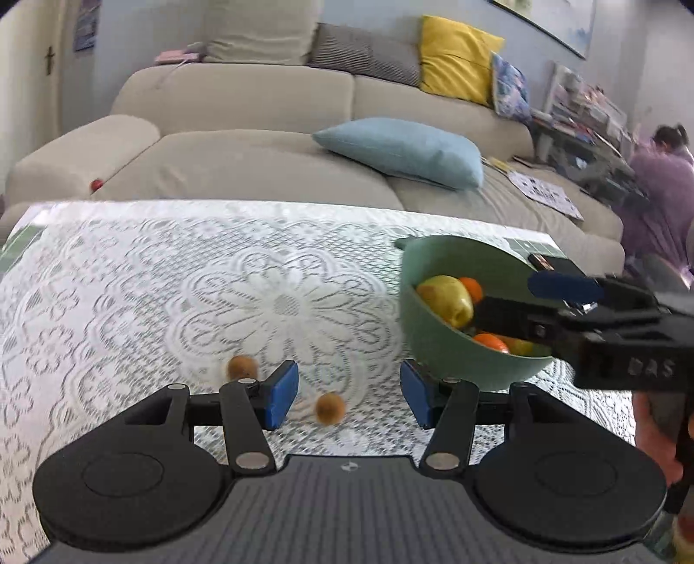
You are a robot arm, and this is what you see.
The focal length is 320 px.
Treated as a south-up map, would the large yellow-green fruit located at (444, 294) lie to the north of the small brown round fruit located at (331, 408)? no
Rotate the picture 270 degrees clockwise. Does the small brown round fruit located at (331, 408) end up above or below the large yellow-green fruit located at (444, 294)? below
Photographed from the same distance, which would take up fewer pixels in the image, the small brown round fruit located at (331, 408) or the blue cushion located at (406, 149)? the small brown round fruit
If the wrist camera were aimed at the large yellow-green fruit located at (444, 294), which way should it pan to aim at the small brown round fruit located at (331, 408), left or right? left
